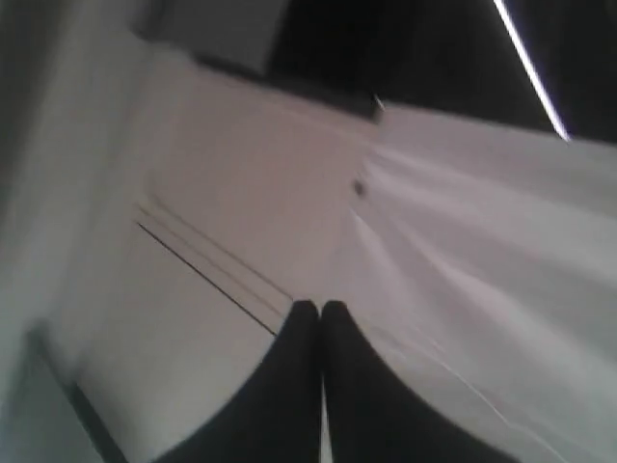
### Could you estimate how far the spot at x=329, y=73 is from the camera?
1.36 meters

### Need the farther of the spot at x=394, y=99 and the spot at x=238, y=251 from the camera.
the spot at x=238, y=251

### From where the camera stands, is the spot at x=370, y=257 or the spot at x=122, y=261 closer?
the spot at x=370, y=257

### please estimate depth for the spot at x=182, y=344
1.56 meters

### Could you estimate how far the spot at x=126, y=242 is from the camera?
1.90 meters

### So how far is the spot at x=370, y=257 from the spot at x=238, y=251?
0.50 meters

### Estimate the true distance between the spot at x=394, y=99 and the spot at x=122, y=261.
1.27 meters

